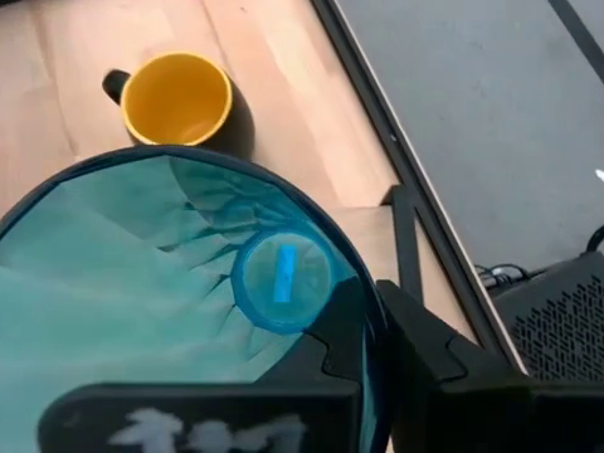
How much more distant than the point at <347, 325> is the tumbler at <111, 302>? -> Estimated 2.1 inches.
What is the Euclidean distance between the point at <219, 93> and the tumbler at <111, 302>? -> Close to 10.1 inches.
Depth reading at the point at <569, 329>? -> I'd estimate 24.2 inches.
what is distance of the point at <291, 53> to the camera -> It's about 18.1 inches away.
